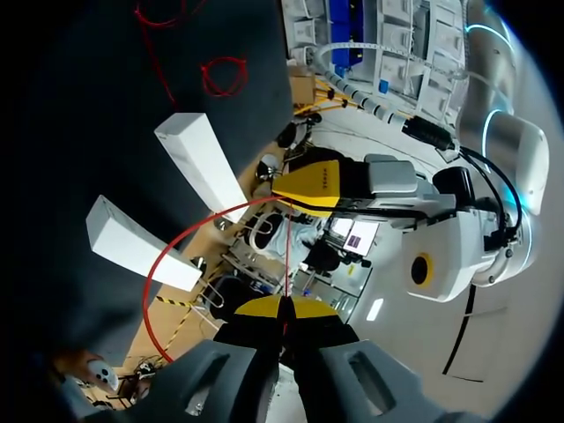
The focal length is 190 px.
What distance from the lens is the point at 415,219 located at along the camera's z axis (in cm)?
13.1

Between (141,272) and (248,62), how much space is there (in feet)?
1.799

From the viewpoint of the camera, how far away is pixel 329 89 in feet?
4.638

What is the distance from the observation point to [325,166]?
0.382 feet

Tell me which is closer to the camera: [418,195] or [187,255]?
[418,195]

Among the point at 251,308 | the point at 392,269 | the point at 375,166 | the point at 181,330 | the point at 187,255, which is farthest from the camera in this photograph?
the point at 392,269

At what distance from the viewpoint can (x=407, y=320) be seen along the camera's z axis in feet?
6.861

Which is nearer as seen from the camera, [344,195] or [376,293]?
[344,195]

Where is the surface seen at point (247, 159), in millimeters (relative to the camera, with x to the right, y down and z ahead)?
(-124, -175, 560)

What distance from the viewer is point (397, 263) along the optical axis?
161.85 inches

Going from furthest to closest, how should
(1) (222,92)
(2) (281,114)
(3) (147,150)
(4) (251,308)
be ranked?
1. (2) (281,114)
2. (1) (222,92)
3. (3) (147,150)
4. (4) (251,308)

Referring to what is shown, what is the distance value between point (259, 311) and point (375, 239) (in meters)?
4.680

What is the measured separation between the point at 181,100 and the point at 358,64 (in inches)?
78.08

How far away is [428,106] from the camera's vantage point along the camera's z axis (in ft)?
3.477

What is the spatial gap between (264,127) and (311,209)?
20.05 inches

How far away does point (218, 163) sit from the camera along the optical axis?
328 millimetres

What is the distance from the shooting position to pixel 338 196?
10.9cm

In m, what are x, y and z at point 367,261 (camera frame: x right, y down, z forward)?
(1.523, 0.870, 3.218)

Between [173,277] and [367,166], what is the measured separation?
39.1 cm

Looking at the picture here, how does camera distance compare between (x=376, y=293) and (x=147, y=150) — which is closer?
(x=147, y=150)

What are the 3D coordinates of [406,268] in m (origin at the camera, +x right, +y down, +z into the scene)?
(0.108, 0.048, 0.137)

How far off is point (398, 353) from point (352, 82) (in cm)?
352.7

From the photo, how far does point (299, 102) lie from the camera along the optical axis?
129.0 centimetres
